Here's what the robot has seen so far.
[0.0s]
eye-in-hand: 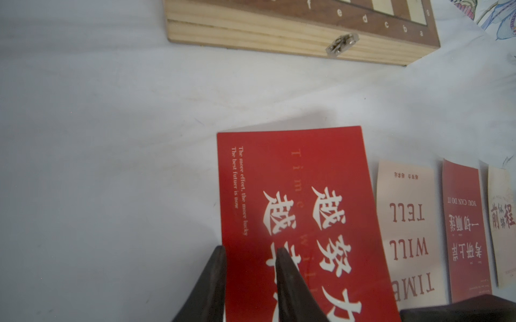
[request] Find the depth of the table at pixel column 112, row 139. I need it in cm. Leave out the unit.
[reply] 8.5
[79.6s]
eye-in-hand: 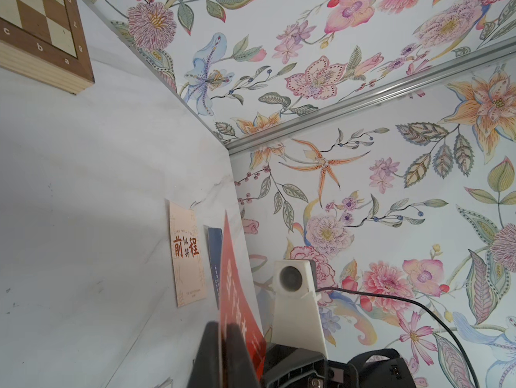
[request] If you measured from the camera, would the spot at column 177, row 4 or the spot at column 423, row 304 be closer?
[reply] spot at column 177, row 4
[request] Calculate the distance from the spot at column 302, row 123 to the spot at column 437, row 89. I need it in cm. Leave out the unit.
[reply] 36.9
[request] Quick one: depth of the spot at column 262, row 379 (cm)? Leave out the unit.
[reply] 16.1
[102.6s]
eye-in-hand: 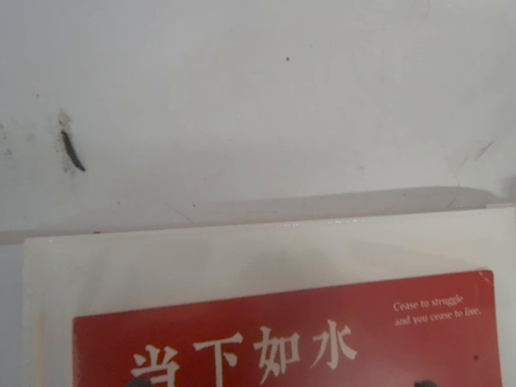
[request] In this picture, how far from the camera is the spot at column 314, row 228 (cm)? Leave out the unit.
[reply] 13.8
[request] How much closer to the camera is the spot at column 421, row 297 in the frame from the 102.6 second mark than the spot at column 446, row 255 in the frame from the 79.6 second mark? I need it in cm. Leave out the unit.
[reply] 55.9
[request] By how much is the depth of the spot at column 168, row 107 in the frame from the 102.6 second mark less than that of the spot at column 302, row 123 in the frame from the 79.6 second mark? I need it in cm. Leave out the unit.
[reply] 69.1
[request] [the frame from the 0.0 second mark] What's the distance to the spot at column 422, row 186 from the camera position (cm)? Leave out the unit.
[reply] 18.1
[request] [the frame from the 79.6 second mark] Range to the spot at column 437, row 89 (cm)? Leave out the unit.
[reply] 77.8
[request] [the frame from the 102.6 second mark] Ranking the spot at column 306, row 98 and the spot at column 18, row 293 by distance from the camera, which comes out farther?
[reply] spot at column 306, row 98
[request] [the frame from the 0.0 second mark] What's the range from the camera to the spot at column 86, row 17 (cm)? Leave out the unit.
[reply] 8.7
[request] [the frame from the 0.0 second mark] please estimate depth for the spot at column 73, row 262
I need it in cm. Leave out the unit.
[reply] 7.5
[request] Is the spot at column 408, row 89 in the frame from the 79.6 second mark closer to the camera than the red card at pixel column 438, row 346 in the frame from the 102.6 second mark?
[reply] no
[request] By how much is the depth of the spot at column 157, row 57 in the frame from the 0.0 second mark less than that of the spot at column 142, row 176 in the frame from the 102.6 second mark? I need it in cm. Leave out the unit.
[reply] 4.1
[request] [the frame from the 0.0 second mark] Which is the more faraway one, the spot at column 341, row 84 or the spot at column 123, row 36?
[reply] spot at column 341, row 84
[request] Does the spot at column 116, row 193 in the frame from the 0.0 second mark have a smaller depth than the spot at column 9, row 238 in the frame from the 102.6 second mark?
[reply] yes
